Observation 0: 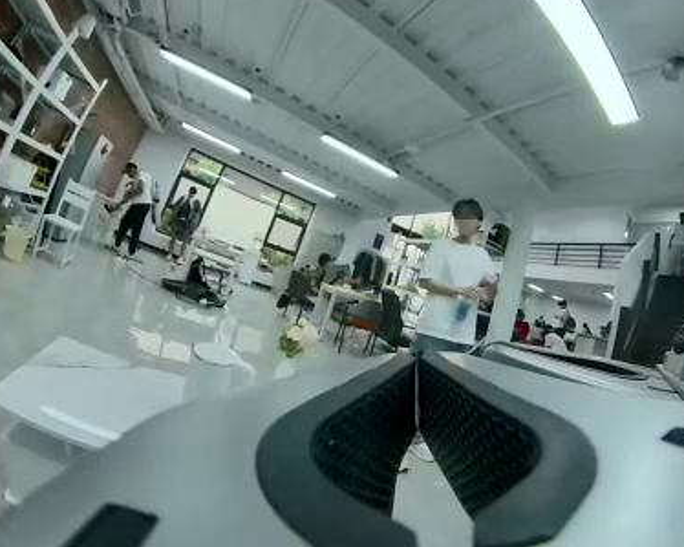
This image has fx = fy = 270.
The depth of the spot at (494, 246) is 10.4 ft.
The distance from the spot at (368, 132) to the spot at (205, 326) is 10.4 ft.
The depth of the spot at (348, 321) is 12.6 ft.
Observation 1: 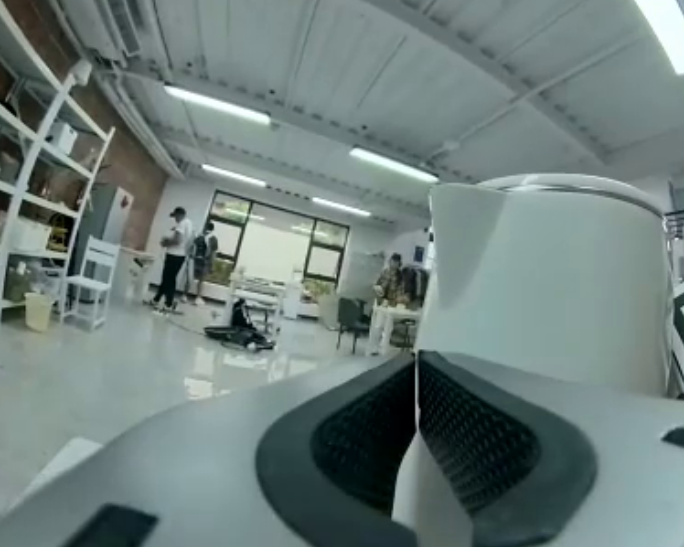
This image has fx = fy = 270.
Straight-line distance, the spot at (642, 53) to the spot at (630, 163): 4.8 ft.
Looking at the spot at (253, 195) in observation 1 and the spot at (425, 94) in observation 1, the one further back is the spot at (253, 195) in observation 1.
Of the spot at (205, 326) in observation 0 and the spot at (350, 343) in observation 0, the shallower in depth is the spot at (205, 326) in observation 0.
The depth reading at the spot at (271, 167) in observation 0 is 17.9 ft.
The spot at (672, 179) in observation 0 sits 4.8 ft from the camera.
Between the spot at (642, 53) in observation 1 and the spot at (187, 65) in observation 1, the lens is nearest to the spot at (642, 53) in observation 1.
